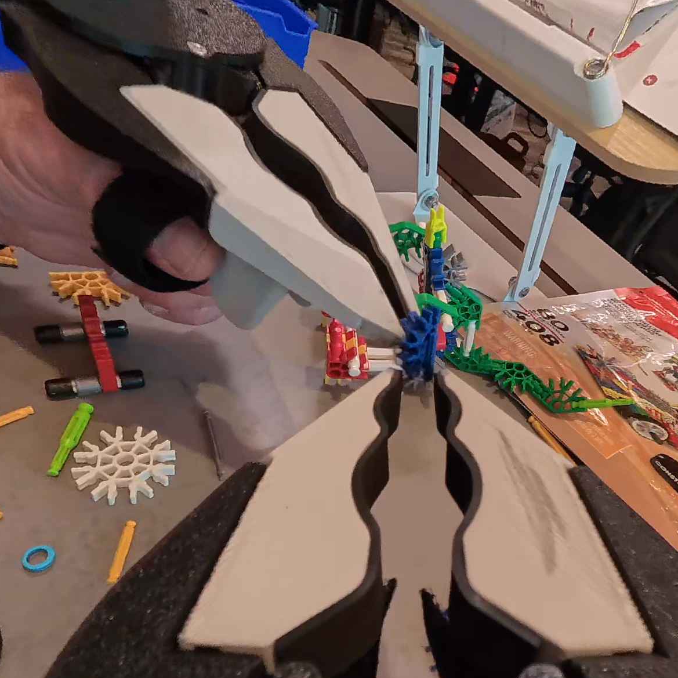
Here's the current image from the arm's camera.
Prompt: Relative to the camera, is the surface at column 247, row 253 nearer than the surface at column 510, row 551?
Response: no

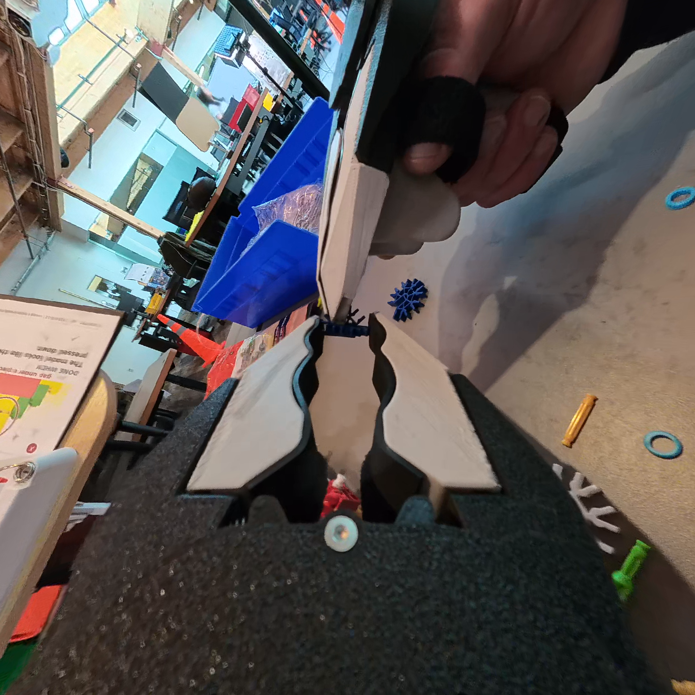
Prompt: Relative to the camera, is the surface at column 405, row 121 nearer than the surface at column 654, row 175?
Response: yes

